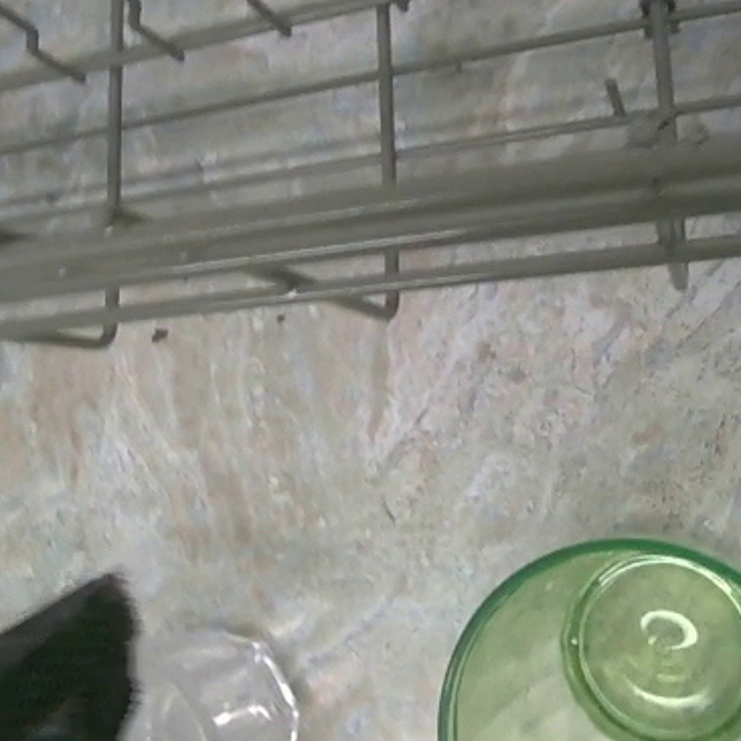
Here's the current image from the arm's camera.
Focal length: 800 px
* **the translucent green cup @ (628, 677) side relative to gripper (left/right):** right
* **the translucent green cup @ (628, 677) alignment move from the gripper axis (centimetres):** right by 4.4; down by 13.1
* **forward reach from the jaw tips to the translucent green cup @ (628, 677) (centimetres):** 10.3
